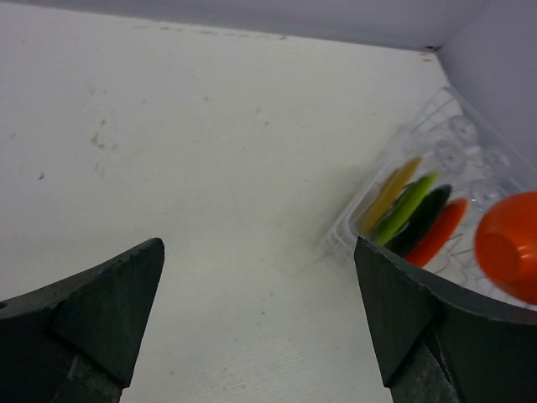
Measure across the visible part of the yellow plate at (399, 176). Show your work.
True size ≈ 13.1 cm
Edge pixels: (361, 232), (413, 158)
Size in pixels = sqrt((413 - 361)^2 + (232 - 158)^2) = 90 px
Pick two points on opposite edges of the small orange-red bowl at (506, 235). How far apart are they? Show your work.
True size ≈ 9.1 cm
Edge pixels: (505, 198), (505, 291)
Size in pixels = 291 - 198 = 93 px
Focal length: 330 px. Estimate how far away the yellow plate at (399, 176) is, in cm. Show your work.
Depth = focal length * true size / size in pixels = 330 * 13.1 / 90 = 48.0 cm
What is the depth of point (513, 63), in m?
0.725
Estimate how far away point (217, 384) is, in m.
0.402
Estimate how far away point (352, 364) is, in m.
0.475
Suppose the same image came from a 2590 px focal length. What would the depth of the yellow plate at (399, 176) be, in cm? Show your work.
Depth = focal length * true size / size in pixels = 2590 * 13.1 / 90 = 377.0 cm
